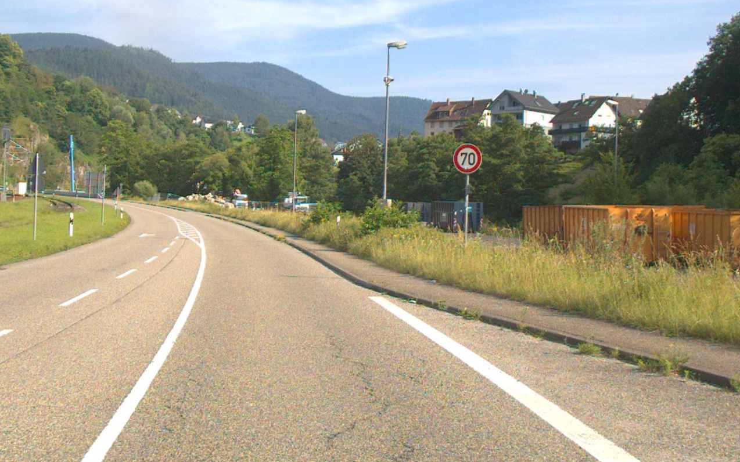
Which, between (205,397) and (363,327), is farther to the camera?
(363,327)

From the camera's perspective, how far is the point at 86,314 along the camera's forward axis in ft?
46.9

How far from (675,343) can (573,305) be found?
283cm

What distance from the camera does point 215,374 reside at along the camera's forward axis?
9227 millimetres

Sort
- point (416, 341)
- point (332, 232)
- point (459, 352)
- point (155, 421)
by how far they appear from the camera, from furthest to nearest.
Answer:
point (332, 232)
point (416, 341)
point (459, 352)
point (155, 421)

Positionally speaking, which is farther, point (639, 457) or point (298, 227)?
point (298, 227)

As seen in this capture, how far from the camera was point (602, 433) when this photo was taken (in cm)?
673

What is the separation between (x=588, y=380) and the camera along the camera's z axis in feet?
29.5

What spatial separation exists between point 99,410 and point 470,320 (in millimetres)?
7171

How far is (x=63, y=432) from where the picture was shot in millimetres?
6632

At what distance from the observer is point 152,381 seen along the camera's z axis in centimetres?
867

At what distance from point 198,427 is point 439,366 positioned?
3422mm

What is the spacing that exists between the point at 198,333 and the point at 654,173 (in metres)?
66.0

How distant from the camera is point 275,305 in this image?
15.9m

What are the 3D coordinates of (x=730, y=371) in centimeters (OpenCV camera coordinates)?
(357, 132, 957)

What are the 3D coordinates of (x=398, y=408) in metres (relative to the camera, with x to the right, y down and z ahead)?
(0.22, 1.36, 7.58)

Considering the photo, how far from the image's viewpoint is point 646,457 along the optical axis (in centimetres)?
616

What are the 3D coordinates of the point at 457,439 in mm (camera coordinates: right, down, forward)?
(605, 1385, 6637)

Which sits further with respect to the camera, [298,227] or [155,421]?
[298,227]

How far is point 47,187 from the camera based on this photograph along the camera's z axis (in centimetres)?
3271

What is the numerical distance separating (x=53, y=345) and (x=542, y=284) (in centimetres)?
805

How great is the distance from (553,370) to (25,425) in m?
5.10

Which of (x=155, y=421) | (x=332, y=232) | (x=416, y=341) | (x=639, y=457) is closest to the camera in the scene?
(x=639, y=457)
